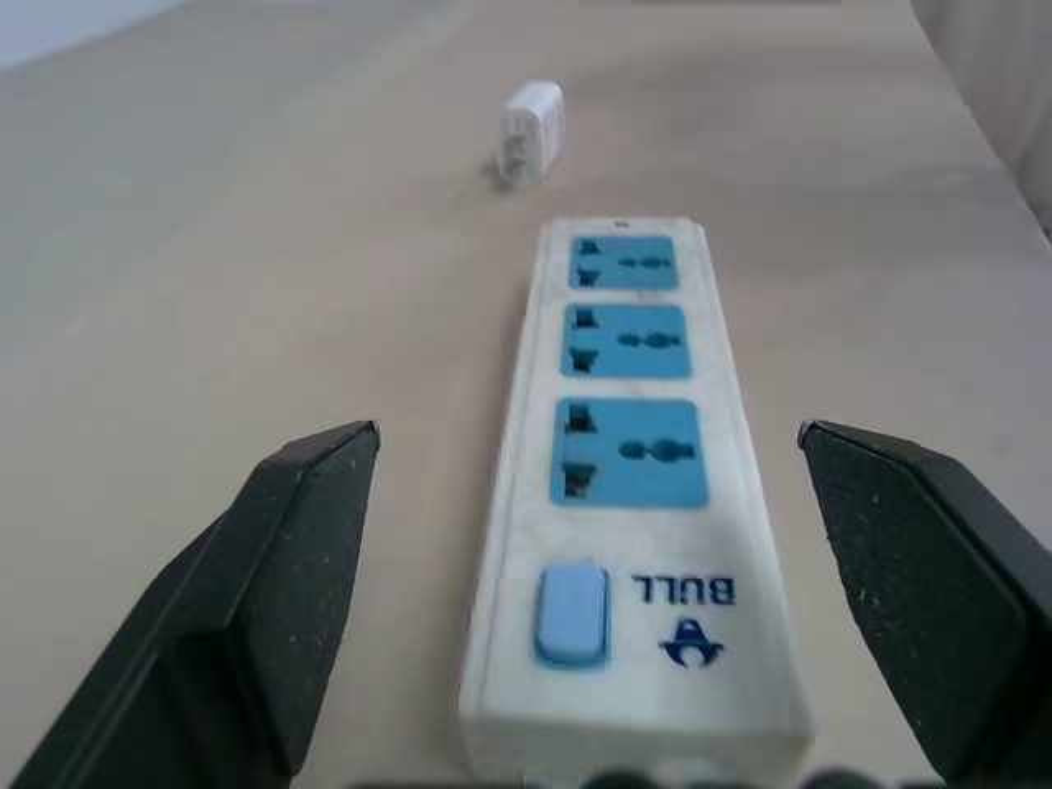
Need depth of the small blue switch from the camera. Answer in inches.
roughly 4.1 inches

How long do you think the small blue switch is? Answer in inches.
roughly 0.7 inches

Width across the small blue switch, please. Answer in inches.
roughly 0.5 inches

How far away from the viewer does the white charger near x=531, y=119 sit? Answer in inches.
roughly 11.7 inches

